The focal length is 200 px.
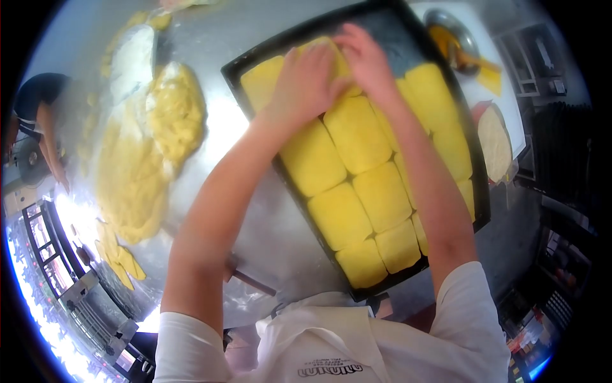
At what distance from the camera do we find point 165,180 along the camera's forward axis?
1.194 ft

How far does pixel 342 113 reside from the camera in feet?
1.089

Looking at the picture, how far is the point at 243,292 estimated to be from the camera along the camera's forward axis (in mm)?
460

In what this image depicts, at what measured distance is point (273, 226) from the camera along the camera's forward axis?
1.379 feet

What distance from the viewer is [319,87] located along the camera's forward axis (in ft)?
0.857

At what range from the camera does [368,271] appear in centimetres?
40.5

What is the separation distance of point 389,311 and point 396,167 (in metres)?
0.710

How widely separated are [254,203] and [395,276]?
0.375 meters

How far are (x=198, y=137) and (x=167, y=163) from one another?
0.091m

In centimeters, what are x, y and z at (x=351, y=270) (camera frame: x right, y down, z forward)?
(11.2, 19.1, 40.7)

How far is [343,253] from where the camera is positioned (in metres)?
0.400

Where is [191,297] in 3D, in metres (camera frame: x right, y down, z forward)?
(-0.130, 0.130, 0.174)

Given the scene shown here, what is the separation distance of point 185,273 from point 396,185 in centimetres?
38.0

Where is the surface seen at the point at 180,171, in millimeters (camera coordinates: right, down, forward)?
(-271, -32, 373)

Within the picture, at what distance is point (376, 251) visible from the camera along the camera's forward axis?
0.396m

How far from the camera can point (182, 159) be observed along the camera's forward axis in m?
0.357
